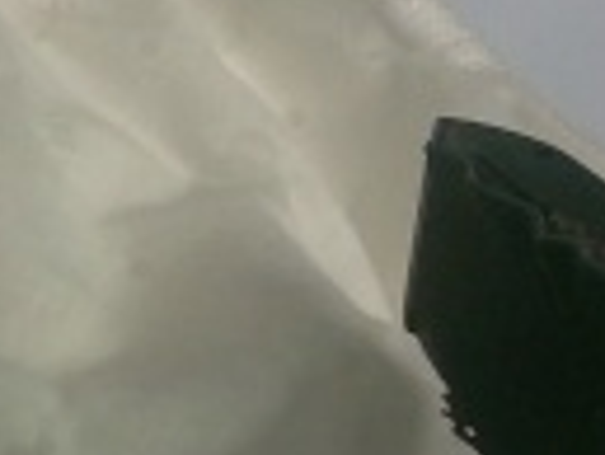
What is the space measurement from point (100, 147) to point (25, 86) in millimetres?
14

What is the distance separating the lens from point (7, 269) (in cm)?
12.1

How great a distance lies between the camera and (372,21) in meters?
0.161

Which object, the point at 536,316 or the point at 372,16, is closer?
the point at 536,316

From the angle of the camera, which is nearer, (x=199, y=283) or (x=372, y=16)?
(x=199, y=283)

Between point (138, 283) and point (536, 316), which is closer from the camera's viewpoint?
point (536, 316)

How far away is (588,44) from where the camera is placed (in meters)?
0.236

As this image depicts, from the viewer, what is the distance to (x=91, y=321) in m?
0.124

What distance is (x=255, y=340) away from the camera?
0.422 ft

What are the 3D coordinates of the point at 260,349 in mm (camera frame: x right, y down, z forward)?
(-6, 15, 128)

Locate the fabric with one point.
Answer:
[114, 302]

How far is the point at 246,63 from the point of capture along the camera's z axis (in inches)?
6.69

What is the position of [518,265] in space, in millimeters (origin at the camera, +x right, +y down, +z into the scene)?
(17, 3, 92)

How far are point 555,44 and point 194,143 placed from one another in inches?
4.11

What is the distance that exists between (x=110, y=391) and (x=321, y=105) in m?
0.070

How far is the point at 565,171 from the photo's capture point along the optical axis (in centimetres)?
9.9

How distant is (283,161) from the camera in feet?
0.531
